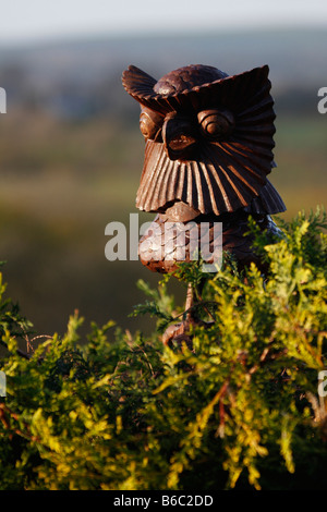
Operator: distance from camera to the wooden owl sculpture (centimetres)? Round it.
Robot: 108
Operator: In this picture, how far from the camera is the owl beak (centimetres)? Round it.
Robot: 106
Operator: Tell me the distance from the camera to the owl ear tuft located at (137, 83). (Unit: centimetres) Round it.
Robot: 110
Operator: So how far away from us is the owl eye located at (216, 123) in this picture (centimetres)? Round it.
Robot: 104
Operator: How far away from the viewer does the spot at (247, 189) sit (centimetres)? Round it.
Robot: 107
